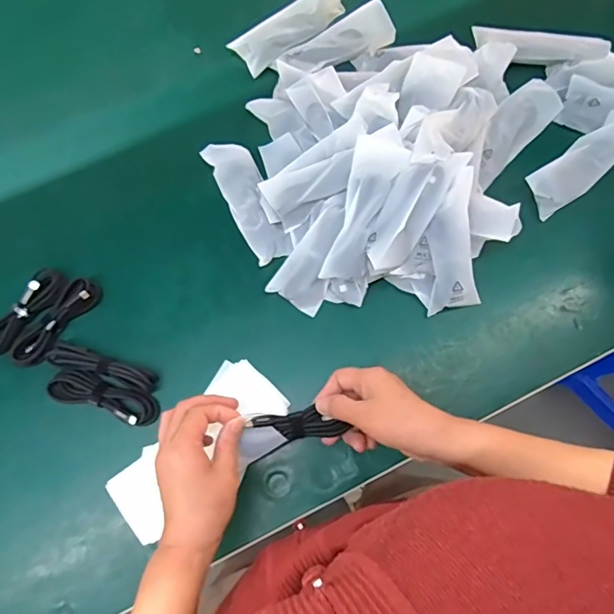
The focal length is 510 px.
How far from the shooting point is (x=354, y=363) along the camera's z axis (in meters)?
0.554

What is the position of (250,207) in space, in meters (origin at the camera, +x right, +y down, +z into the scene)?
(-0.063, -0.111, 0.568)

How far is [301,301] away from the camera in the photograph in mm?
566

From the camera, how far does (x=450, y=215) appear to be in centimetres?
51.3

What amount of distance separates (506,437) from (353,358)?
0.640 feet

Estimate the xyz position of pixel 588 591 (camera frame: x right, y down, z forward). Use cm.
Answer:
(10.0, 10.1, 18.0)

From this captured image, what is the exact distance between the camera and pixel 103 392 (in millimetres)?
526

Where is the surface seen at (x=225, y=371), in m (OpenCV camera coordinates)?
(-0.087, 0.069, 0.541)

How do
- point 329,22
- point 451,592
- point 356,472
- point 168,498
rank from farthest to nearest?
point 329,22 → point 356,472 → point 168,498 → point 451,592

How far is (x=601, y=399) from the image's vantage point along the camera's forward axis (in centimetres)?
110.2

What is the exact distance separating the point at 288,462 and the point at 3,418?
338 millimetres

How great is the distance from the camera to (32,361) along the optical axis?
53.4cm

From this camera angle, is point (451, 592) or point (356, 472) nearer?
point (451, 592)

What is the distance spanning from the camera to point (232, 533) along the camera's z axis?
0.504 m

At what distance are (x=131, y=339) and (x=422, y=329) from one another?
0.322 m

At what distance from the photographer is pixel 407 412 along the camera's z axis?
1.379 ft

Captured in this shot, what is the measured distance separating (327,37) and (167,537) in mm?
584

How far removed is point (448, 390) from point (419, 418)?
141mm

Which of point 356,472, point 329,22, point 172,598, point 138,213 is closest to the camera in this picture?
point 172,598

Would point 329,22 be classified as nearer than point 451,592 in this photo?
No

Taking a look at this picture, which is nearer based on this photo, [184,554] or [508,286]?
[184,554]

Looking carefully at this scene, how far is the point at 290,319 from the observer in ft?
1.858

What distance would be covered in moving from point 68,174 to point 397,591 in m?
0.601
